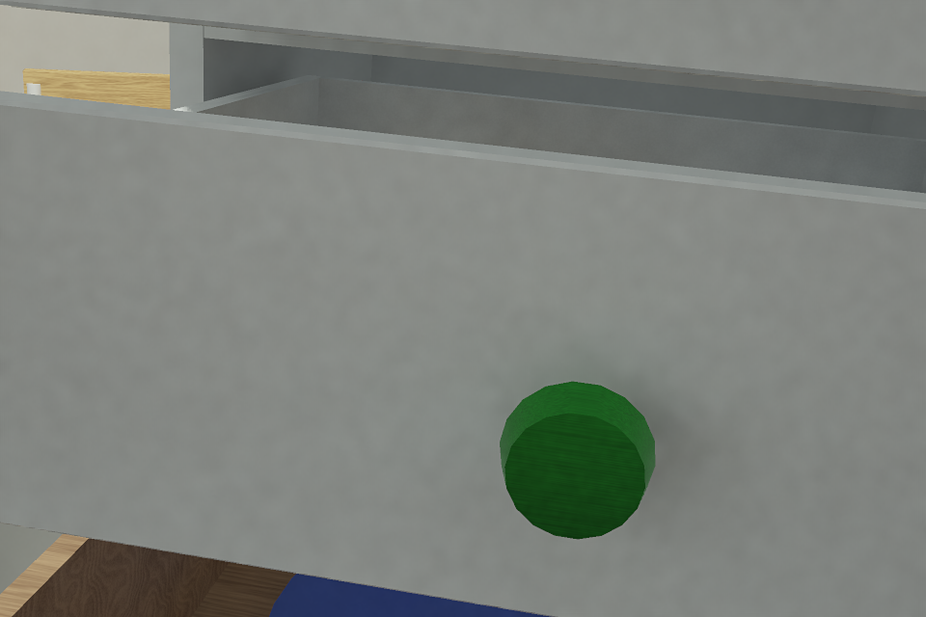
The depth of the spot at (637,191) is 175 mm.
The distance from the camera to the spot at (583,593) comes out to 203 mm.
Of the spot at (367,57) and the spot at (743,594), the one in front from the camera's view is the spot at (743,594).
